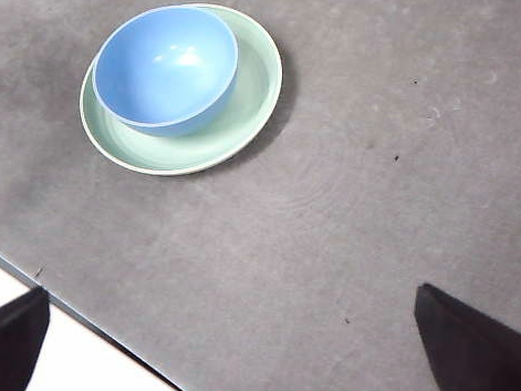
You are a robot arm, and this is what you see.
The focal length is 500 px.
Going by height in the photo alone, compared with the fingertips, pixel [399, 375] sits lower.
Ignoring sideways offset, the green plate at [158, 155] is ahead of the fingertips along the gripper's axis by 341 mm.
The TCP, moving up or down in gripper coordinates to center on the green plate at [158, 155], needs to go 75 mm down.
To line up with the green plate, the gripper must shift left.
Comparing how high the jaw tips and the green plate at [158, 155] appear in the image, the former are lower.
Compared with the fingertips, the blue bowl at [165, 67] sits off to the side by 67 mm to the left.
